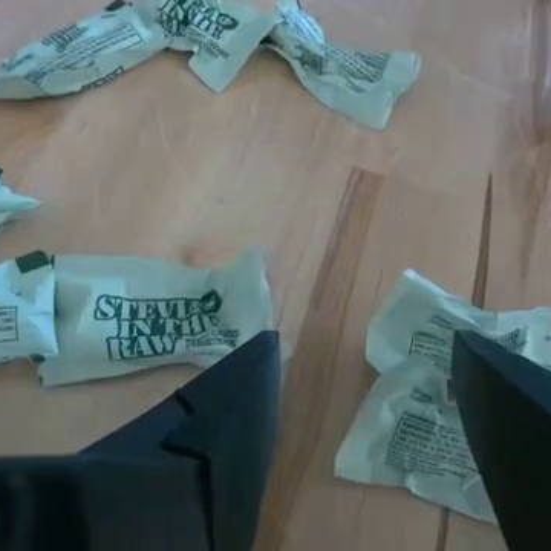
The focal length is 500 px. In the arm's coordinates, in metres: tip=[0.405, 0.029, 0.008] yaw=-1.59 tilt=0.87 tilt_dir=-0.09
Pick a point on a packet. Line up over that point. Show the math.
Packet: pixel (418, 435)
Spot straight below the gripper: (374, 365)
Gap right in the image ≈ 0.010 m
Gap up in the image ≈ -0.015 m
Image right, in the arm's axes = (cos(yaw), sin(yaw)) = (cos(-1.59), sin(-1.59)) = (-0.019, -1.000)
Image up, in the arm's axes = (-sin(yaw), cos(yaw)) = (1.000, -0.019)
Move = gap right × image right + gap up × image up = 0.010 × (-0.019, -1.000) + (-0.015) × (1.000, -0.019) = (-0.015, -0.010) m
Target = tip + move = (0.405, 0.029) + (-0.015, -0.010) = (0.390, 0.019) m
Length of the move = √((-0.015)² + (-0.010)²) = 0.018 m
Lined up to begin with (within 0.02 m)? 0.018 < 0.02, so yes
